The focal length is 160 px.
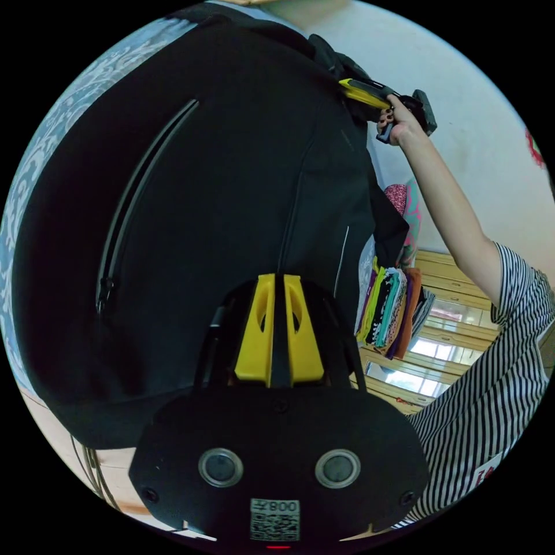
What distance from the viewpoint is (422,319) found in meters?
0.808

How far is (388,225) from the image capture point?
59.6 cm

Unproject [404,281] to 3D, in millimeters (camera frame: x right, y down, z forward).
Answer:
(589, -8, 631)

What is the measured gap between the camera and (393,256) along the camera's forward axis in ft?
2.090

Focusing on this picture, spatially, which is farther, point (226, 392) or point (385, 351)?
point (385, 351)

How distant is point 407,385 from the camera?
1.130 m

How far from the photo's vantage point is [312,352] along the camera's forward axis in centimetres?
7.1

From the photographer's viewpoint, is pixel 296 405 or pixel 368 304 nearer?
pixel 296 405

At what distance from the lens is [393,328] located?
23.60 inches

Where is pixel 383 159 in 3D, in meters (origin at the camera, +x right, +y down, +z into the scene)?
(0.574, -0.677, 0.632)

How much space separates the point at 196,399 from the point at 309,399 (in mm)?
41

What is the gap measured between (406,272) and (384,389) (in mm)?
1403

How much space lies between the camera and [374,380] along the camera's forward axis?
139.0 centimetres

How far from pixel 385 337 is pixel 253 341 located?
74.4 centimetres

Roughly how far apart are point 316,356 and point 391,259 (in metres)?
0.782

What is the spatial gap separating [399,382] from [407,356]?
0.283m

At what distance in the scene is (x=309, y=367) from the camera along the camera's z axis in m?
0.065

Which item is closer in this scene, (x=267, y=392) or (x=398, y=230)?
(x=267, y=392)

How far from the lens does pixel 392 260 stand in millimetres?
648

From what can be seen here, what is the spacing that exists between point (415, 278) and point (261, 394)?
0.859 meters

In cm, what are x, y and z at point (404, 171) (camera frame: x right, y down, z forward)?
(72.0, -63.9, 63.1)
